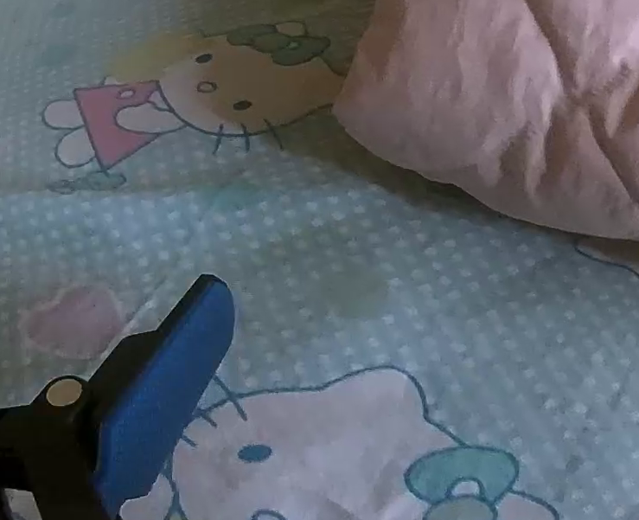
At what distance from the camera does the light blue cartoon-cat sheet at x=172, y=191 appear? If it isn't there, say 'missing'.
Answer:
7.0 inches from the camera.
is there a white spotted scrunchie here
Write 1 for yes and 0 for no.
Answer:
0
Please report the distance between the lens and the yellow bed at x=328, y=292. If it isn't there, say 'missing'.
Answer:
missing
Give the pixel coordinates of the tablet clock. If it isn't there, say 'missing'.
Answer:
missing
